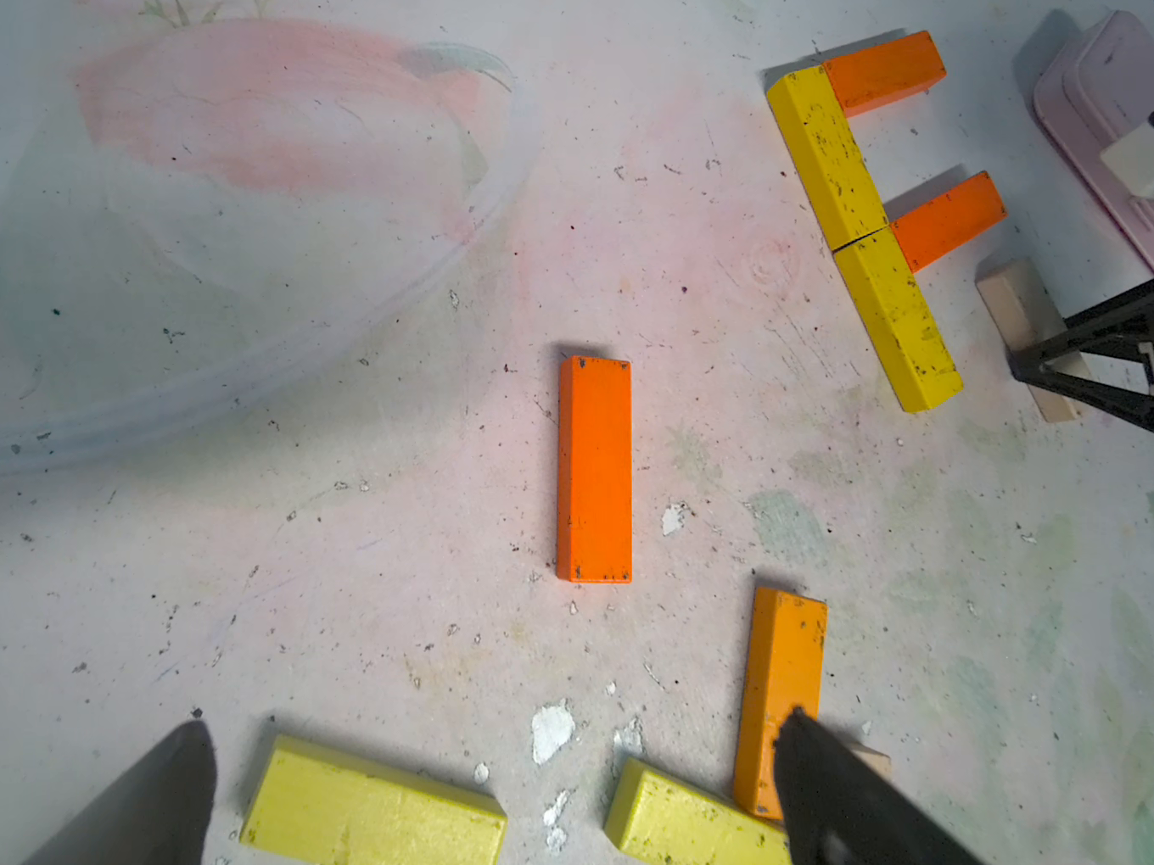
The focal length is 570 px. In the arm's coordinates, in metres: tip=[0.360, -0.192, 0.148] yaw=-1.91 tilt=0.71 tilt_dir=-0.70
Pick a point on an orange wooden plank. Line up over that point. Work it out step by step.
Orange wooden plank: at (876, 76)
Where the gripper would land: (396, 603)
Gap right in the picture ≈ 0.253 m
Gap up in the picture ≈ 0.251 m
Picture right, in the arm's axes = (cos(yaw), sin(yaw)) = (cos(-1.91), sin(-1.91)) = (-0.333, -0.943)
Picture up, in the arm's axes = (-sin(yaw), cos(yaw)) = (0.943, -0.333)
Move = gap right × picture right + gap up × picture up = 0.253 × (-0.333, -0.943) + 0.251 × (0.943, -0.333) = (0.152, -0.322) m
Goal = tip + move = (0.360, -0.192) + (0.152, -0.322) = (0.512, -0.514) m
Distance to move = √(0.152² + (-0.322)²) = 0.356 m
Already lined up (within 0.02 m)? 0.356 ≥ 0.02, so no
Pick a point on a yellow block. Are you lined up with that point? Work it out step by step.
Yellow block: at (882, 285)
Where the gripper would land: (396, 603)
Gap right in the picture ≈ 0.241 m
Gap up in the picture ≈ 0.138 m
Picture right, in the arm's axes = (cos(yaw), sin(yaw)) = (cos(-1.91), sin(-1.91)) = (-0.333, -0.943)
Picture up, in the arm's axes = (-sin(yaw), cos(yaw)) = (0.943, -0.333)
Move = gap right × picture right + gap up × picture up = 0.241 × (-0.333, -0.943) + 0.138 × (0.943, -0.333) = (0.050, -0.273) m
Goal = tip + move = (0.360, -0.192) + (0.050, -0.273) = (0.410, -0.465) m
Distance to move = √(0.050² + (-0.273)²) = 0.278 m
Lined up (within 0.02 m)? 0.278 ≥ 0.02, so no
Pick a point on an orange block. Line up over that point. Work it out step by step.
Orange block: at (593, 391)
Where the gripper would land: (396, 603)
Gap right in the picture ≈ 0.078 m
Gap up in the picture ≈ 0.079 m
Picture right, in the arm's axes = (cos(yaw), sin(yaw)) = (cos(-1.91), sin(-1.91)) = (-0.333, -0.943)
Picture up, in the arm's axes = (-sin(yaw), cos(yaw)) = (0.943, -0.333)
Move = gap right × picture right + gap up × picture up = 0.078 × (-0.333, -0.943) + 0.079 × (0.943, -0.333) = (0.049, -0.100) m
Goal = tip + move = (0.360, -0.192) + (0.049, -0.100) = (0.409, -0.292) m
Distance to move = √(0.049² + (-0.100)²) = 0.111 m
Already lined up (within 0.02 m)? 0.111 ≥ 0.02, so no
